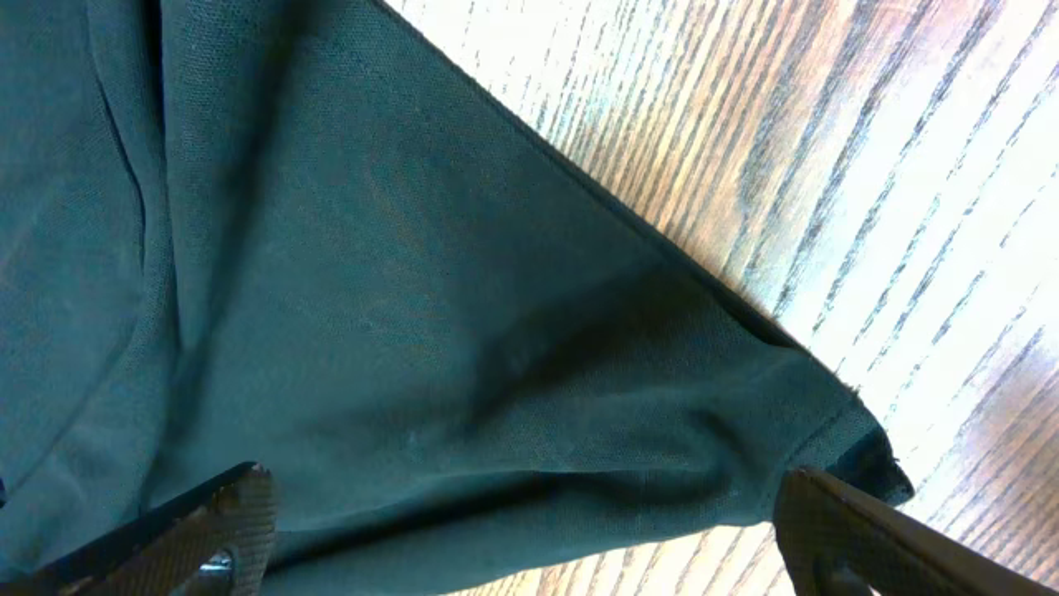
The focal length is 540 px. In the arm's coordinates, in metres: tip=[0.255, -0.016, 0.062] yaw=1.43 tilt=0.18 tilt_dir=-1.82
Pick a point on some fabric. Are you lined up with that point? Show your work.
Fabric: at (333, 290)
Going straight down, the gripper lands at: (568, 320)
Error right in the image ≈ -0.076 m
Error up in the image ≈ 0.002 m
Image right, in the arm's axes = (cos(yaw), sin(yaw)) = (cos(1.43), sin(1.43)) = (0.140, 0.990)
Image up, in the arm's axes = (-sin(yaw), cos(yaw)) = (-0.990, 0.140)
Move = error right × image right + error up × image up = -0.076 × (0.140, 0.990) + 0.002 × (-0.990, 0.140) = (-0.013, -0.075) m
New position = tip + move = (0.255, -0.016) + (-0.013, -0.075) = (0.242, -0.091) m
Length of the move = √((-0.013)² + (-0.075)²) = 0.076 m
Lined up (within 0.02 m)? 0.076 ≥ 0.02, so no
